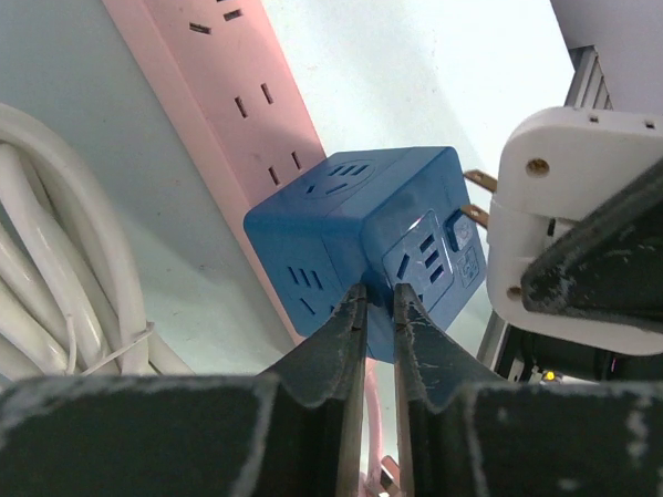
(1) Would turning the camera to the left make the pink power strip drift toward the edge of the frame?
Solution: no
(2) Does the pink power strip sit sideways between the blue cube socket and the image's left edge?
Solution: yes
